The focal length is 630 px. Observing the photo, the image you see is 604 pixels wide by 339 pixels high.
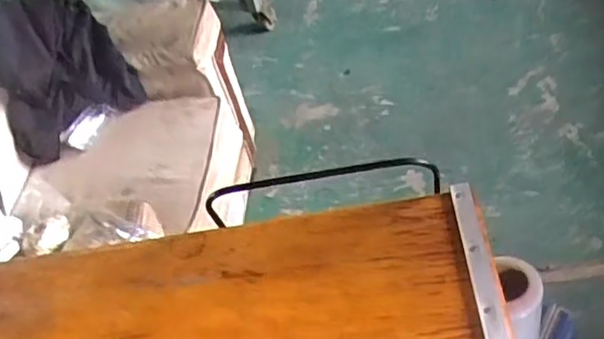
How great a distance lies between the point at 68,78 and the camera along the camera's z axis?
5.724ft

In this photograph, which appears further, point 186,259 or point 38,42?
point 38,42

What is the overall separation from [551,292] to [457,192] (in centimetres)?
90.5

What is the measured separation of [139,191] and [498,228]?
39.10 inches

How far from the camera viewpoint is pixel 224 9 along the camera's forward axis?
266.4cm

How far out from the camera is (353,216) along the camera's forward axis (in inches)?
35.18

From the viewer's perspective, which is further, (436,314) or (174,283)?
(174,283)

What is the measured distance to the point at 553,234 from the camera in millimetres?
1752

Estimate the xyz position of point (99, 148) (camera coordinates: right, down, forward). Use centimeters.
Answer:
(-52.9, -5.7, 172.2)

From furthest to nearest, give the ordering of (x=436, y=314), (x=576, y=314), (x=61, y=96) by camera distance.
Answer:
(x=61, y=96) → (x=576, y=314) → (x=436, y=314)

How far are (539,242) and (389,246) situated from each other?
3.411ft

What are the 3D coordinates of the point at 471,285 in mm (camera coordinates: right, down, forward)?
(219, 150, 797)

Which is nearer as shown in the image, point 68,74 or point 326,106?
point 68,74

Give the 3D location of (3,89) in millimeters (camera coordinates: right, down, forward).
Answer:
(-764, -208, 1705)

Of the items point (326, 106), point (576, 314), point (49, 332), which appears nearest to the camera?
point (49, 332)

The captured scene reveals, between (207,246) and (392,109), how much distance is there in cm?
156.7

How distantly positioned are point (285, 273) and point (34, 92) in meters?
1.115

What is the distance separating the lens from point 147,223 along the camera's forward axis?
1.374 m

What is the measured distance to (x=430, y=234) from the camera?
85.8cm

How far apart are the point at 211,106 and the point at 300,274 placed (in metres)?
1.093

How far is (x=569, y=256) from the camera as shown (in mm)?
1690

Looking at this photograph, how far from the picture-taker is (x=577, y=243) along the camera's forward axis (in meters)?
1.700

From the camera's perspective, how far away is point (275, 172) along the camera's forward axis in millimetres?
2256
